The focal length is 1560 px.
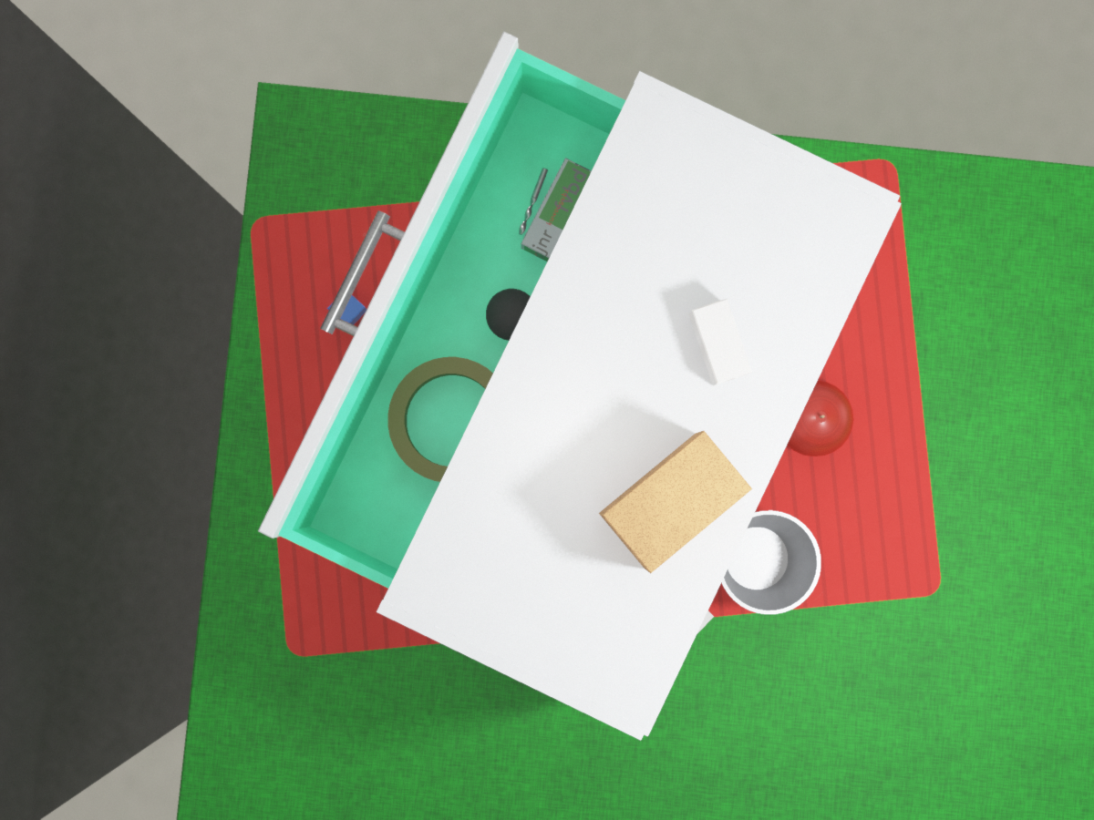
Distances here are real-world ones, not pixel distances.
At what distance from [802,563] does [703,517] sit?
1.047 feet

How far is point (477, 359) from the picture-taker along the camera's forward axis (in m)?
1.295

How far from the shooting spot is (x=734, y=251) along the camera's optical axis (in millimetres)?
1171

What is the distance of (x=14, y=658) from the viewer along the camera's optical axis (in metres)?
1.480

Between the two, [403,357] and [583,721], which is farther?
[583,721]

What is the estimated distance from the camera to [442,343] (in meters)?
1.296

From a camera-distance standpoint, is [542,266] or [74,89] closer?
[542,266]

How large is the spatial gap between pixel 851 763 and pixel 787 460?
28.4 centimetres

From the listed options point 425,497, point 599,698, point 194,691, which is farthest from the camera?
point 194,691

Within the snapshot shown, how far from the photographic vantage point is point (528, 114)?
1305mm

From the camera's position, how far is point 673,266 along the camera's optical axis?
1170 mm

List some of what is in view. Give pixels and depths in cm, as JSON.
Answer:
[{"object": "cup", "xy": [773, 564], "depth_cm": 142.9}, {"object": "box", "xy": [676, 501], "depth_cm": 110.1}]

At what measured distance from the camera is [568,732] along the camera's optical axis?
1.425 m

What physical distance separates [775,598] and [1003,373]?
30.4cm

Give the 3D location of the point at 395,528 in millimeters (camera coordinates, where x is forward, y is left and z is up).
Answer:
(1288, 126, -99)

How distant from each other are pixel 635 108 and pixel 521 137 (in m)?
0.156

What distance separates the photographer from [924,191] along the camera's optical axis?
145.2 centimetres

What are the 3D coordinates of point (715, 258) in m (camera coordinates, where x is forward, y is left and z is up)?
(1.171, -0.127, 0.114)
